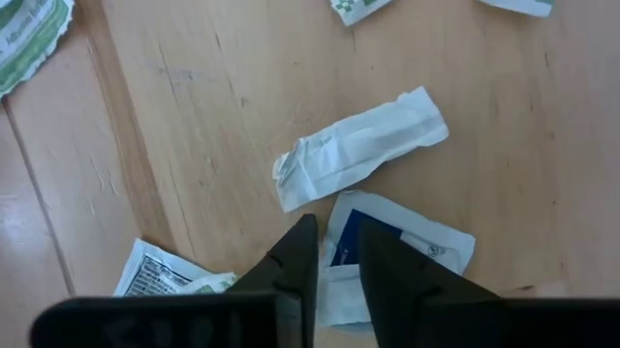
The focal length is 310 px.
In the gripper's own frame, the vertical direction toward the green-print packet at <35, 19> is up.
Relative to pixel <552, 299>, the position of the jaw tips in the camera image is higher.
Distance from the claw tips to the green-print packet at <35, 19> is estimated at 0.124 m.
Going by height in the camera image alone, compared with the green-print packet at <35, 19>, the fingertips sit lower.
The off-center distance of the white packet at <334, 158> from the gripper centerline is 0.003 m to the left.
